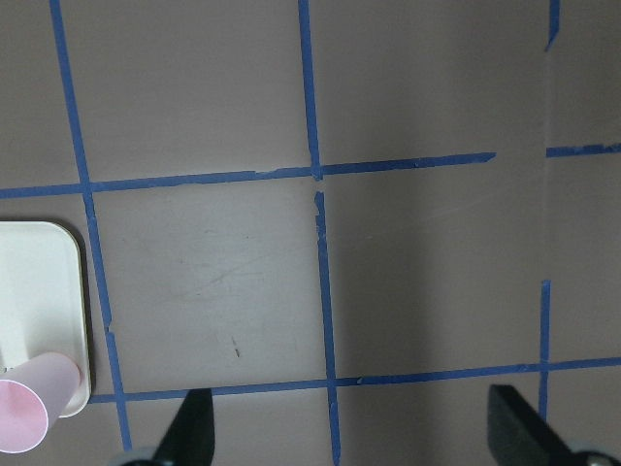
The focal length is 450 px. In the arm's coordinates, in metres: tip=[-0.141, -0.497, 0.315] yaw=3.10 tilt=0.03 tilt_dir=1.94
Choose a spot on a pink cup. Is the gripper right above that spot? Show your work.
Pink cup: pixel (40, 387)
Spot straight below the gripper: (323, 245)
Offset right in the picture ≈ -0.273 m
Offset up in the picture ≈ -0.119 m
Picture right, in the arm's axes = (cos(yaw), sin(yaw)) = (cos(3.10), sin(3.10)) = (-0.999, 0.042)
Picture up, in the arm's axes = (-sin(yaw), cos(yaw)) = (-0.042, -0.999)
Move = offset right × picture right + offset up × picture up = -0.273 × (-0.999, 0.042) + (-0.119) × (-0.042, -0.999) = (0.278, 0.107) m
Goal = tip + move = (-0.141, -0.497) + (0.278, 0.107) = (0.137, -0.390) m
Length of the move = √(0.278² + 0.107²) = 0.298 m
Lined up (within 0.02 m)? 0.298 ≥ 0.02, so no
